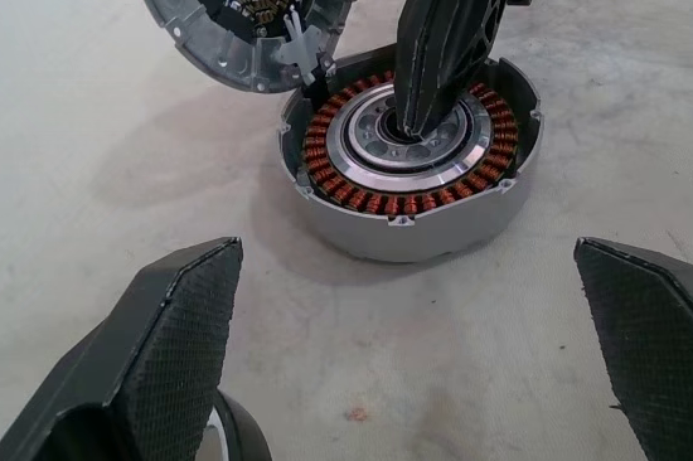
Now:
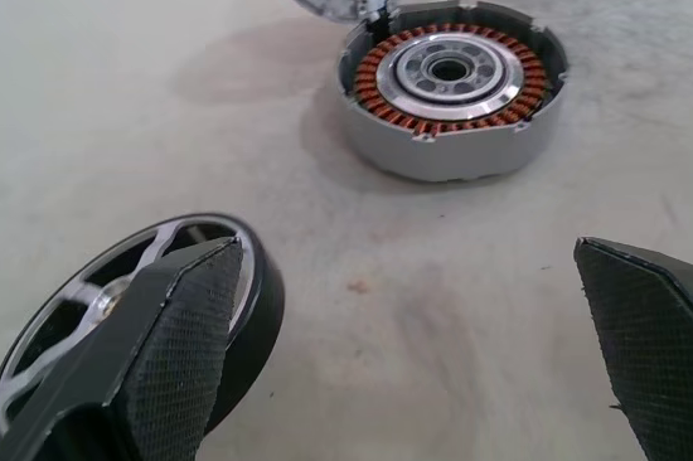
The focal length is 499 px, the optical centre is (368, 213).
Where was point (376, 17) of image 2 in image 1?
[311, 79]
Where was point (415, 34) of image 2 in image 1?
[358, 90]
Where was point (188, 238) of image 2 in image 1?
hidden
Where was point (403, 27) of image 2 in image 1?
[342, 83]
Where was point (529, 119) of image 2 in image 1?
[513, 174]
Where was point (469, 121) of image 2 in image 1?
[444, 186]
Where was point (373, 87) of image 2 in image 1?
[326, 163]
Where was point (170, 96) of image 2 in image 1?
[89, 204]
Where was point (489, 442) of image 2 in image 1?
out of view
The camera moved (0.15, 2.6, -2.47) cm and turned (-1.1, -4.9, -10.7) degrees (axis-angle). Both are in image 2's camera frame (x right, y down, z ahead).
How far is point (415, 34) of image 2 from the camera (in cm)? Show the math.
In image 1: (358, 90)
Lens distortion: small
Corrected for the turn = (358, 90) rotated by (1.1, 4.9, 10.7) degrees = (425, 84)
Disparity in y = 84 - 34 = 50 px
Pixels from centre = 84 - 213 = -129 px
Depth = (focal length · move down - pixels from centre · move ahead) / disparity = (499 · 2.6 - (-129) · (-2.47)) / 50 = (1297.4 - 318.63) / 50 = 978.77 / 50 = 19.6 cm
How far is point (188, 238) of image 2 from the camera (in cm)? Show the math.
In image 1: hidden, so can't triangulate
Estimated depth ≈ 15.1 cm
